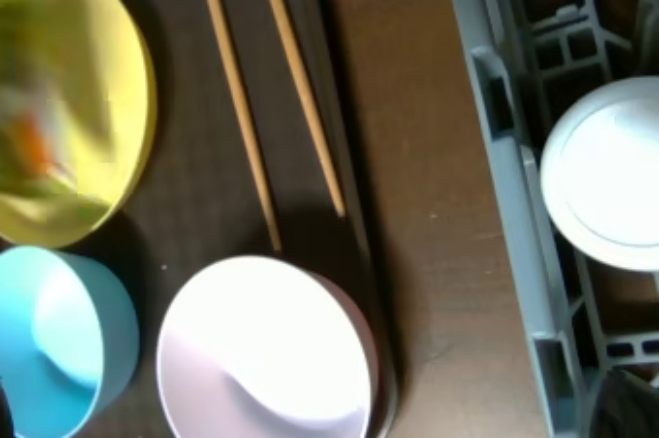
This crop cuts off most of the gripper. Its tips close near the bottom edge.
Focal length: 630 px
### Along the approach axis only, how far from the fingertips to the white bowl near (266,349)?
Still 21.0 cm.

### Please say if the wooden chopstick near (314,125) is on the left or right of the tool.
Pretty sure it's right.

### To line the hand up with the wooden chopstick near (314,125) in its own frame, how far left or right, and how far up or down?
Go 1.2 cm right and 3.3 cm down.

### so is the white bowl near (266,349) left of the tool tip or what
Yes.

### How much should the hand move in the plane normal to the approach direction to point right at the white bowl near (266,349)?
It's 1.4 cm left and 14.9 cm down in the gripper's frame.

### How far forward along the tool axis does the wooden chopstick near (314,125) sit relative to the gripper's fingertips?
25.1 cm forward.

